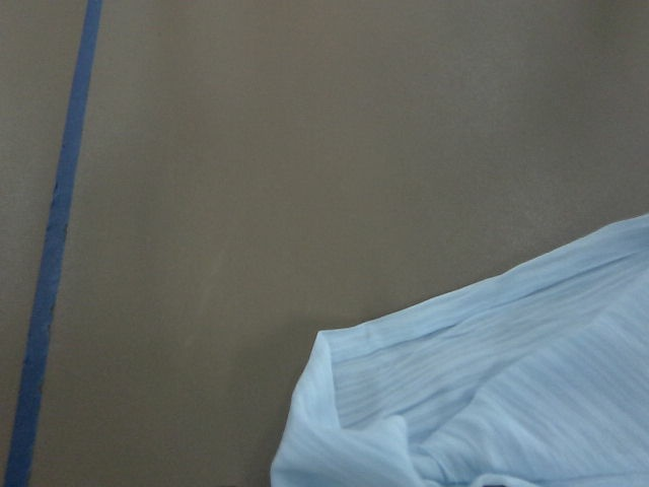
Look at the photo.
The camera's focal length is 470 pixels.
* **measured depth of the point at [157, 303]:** 211 millimeters
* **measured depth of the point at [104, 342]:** 206 millimeters
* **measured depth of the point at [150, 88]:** 259 millimeters
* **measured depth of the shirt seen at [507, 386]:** 184 millimeters
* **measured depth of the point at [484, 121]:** 241 millimeters
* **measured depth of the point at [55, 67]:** 268 millimeters
